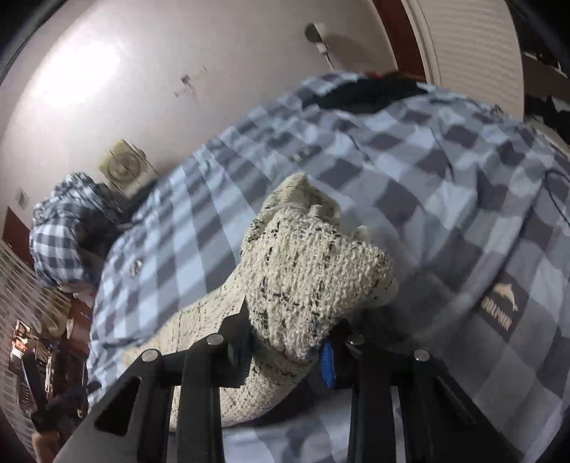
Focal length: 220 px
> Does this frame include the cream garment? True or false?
True
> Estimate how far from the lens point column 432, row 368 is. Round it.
Roughly 5 centimetres
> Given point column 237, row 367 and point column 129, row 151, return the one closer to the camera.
Point column 237, row 367
